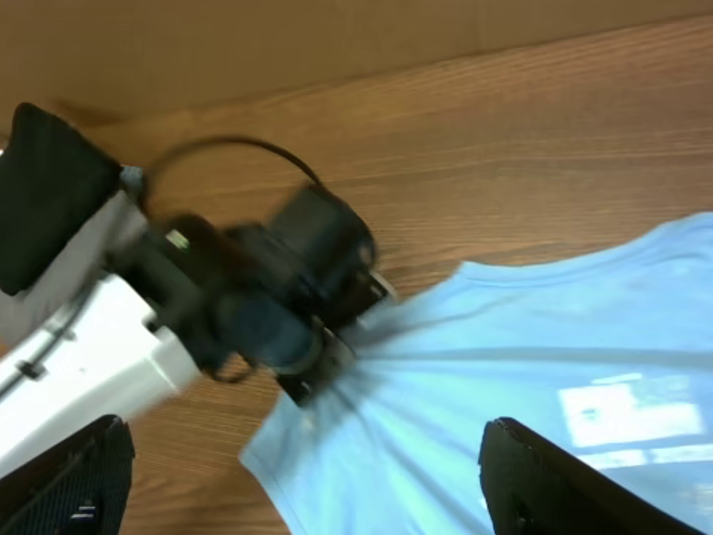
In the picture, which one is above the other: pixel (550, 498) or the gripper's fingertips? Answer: The gripper's fingertips
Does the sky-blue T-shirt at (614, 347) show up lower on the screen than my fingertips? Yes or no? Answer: No
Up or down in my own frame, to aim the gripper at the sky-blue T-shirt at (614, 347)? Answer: Down
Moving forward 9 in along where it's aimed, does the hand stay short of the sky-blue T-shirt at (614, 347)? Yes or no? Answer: Yes
